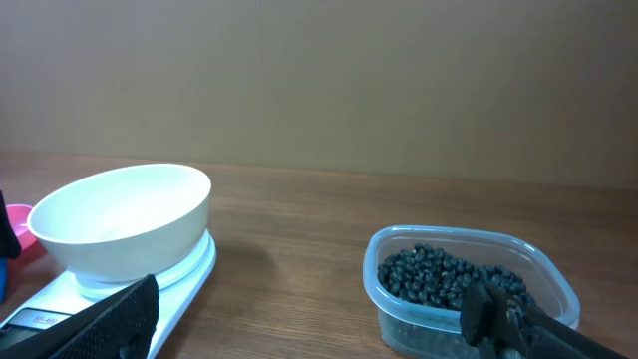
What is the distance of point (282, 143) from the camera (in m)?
0.64

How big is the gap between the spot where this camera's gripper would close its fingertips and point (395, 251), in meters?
0.24

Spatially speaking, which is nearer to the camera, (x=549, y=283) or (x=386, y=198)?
(x=549, y=283)

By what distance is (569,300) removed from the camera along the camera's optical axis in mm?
239

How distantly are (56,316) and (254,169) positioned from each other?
1.326 ft

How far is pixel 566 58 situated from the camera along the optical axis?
495 mm

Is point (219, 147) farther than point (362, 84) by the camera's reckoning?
Yes

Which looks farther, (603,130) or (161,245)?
(603,130)

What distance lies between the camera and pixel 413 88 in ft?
1.82

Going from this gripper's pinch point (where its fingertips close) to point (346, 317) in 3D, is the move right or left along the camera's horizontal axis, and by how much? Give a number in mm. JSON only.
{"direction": "right", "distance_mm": 30}

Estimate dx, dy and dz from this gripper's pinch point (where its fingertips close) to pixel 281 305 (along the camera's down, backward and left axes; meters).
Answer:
(0.095, -0.236, 0.035)

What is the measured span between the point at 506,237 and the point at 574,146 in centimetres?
36.7

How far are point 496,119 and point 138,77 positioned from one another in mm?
676

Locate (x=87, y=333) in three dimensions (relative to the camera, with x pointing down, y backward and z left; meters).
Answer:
(0.032, -0.066, 0.047)

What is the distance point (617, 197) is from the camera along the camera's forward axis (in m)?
0.53

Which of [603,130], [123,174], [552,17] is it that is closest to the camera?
[123,174]

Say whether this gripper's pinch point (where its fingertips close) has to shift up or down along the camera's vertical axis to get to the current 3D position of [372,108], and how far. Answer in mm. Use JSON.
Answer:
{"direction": "up", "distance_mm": 162}

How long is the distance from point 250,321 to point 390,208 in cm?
27.6

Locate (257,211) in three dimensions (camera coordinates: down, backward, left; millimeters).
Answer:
(51, -500, 90)

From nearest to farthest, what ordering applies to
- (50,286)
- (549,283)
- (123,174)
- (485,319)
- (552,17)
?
(485,319) < (549,283) < (50,286) < (123,174) < (552,17)

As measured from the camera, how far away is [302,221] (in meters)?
0.47

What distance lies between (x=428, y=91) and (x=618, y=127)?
1.010 ft

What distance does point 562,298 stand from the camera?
24.7cm

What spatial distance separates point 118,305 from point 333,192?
0.48 metres

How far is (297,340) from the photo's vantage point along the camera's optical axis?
0.29m

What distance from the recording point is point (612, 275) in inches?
14.34

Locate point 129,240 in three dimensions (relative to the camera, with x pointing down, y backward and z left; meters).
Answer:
(0.052, -0.268, 0.156)
